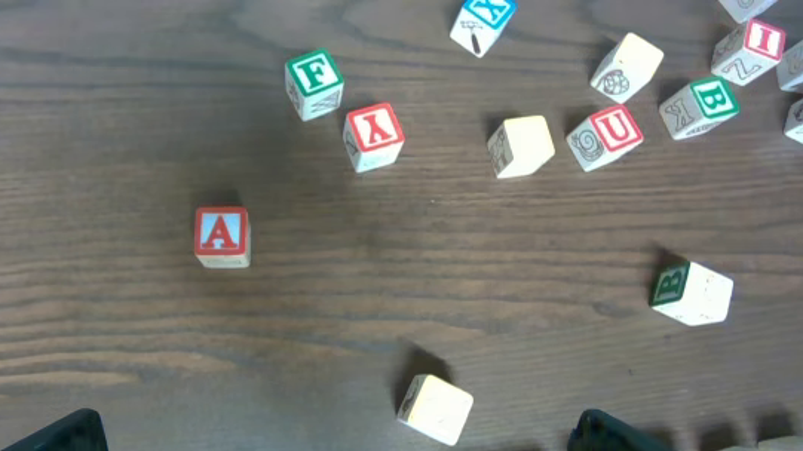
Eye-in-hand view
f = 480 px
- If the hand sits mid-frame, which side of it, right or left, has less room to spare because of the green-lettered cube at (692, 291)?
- right
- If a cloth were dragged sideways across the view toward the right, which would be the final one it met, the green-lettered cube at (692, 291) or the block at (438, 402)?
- the green-lettered cube
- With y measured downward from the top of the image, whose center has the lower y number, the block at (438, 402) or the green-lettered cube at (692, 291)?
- the green-lettered cube
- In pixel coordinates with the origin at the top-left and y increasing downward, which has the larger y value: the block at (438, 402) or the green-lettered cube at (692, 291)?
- the block
